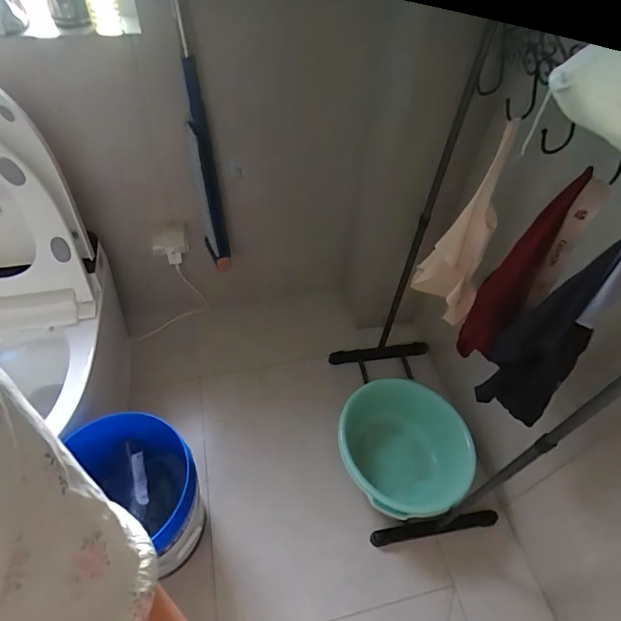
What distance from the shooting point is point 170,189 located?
1.277 meters

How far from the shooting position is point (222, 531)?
4.054ft

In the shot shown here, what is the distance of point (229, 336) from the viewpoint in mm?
1597

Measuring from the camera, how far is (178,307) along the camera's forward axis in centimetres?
152.9

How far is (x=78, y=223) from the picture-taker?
1.103 m

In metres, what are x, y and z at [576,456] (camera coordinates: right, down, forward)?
(0.594, 0.326, 0.947)

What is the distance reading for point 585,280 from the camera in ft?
1.981

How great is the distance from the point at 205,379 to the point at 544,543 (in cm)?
114.1

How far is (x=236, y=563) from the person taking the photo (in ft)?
3.875

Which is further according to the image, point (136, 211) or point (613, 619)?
point (136, 211)

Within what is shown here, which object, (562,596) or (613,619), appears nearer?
(613,619)

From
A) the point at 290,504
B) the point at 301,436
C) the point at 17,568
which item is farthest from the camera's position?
the point at 301,436

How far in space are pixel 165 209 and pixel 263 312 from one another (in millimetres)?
557

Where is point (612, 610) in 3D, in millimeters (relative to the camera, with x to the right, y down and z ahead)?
(669, 664, 942)

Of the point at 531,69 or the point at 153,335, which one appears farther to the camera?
the point at 153,335

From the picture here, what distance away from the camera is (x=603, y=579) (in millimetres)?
963

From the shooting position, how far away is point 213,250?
1.420 metres

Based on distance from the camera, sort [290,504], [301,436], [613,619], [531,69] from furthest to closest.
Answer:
[301,436] → [290,504] → [613,619] → [531,69]

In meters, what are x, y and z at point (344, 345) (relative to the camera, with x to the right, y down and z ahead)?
(0.131, 0.134, 1.622)

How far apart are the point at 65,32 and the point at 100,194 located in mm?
439

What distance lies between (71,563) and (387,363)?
56.63 inches

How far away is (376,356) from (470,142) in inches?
32.54

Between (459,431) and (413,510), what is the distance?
268 millimetres
